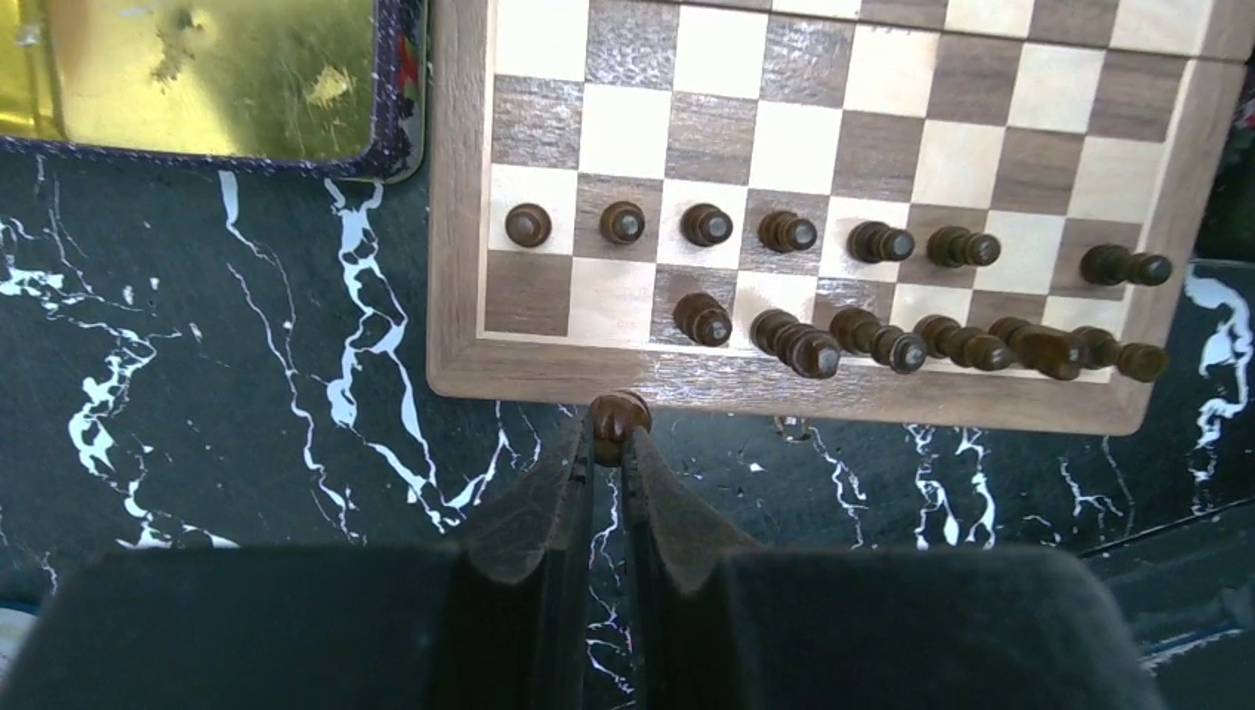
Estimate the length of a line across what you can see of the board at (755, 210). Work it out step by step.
Physical span ≈ 28.5 cm
Edges: (433, 191), (1193, 236)
Apparent span = √((1193 - 433)² + (236 - 191)²) = 761 px
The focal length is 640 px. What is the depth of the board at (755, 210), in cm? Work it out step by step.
Distance = focal length · physical span / apparent span = 640 · 28.5 / 761 = 24.0 cm
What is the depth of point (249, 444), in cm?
26.8
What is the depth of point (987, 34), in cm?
22.1
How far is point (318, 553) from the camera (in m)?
0.033
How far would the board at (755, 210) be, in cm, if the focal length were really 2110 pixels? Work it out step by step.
Distance = focal length · physical span / apparent span = 2110 · 28.5 / 761 = 79.0 cm
